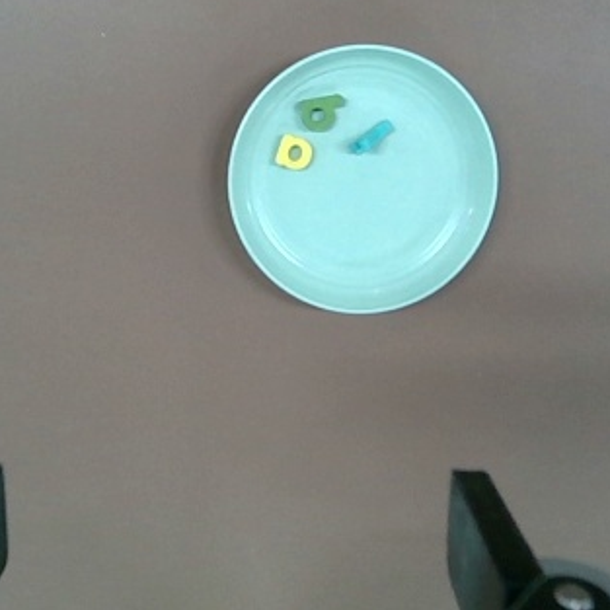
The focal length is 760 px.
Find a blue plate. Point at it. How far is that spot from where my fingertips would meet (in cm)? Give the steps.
Where the fingertips would meet: at (233, 486), depth ≈ 16.4 cm
Blue plate: at (359, 232), depth ≈ 57.9 cm
Ahead = object depth - fingertip depth = 57.9 - 16.4 = 41.5 cm
Right of the fingertips ≈ 6.9 cm
Down from the fingertips ≈ -4.3 cm
Straight-line distance = √(ahead² + right² + down²) = √(41.5² + 6.9² + (-4.3)²) = 42.3 cm
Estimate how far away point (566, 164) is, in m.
0.579
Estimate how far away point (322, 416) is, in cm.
60.9
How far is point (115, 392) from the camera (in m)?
0.602
